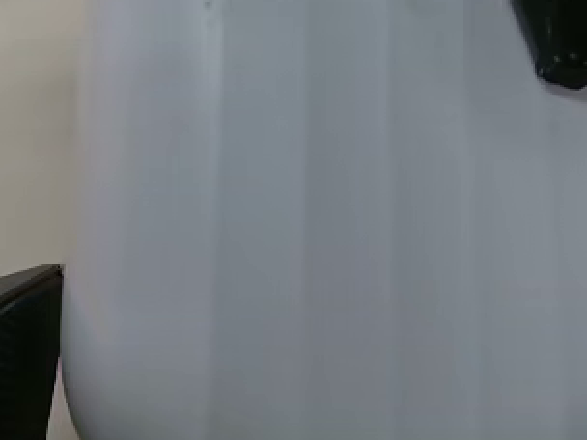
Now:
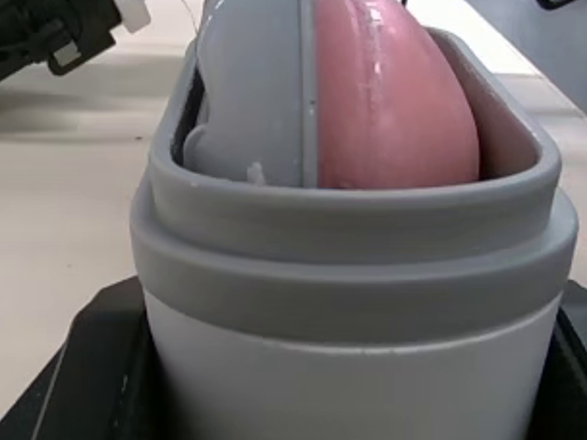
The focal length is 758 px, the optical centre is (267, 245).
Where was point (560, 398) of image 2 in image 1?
on the gripper
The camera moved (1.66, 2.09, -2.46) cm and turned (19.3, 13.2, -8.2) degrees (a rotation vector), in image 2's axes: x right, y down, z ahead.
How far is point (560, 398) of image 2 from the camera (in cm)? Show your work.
Match in image 1: it moves with the camera, so can't triangulate
Estimated depth ≈ 7.2 cm
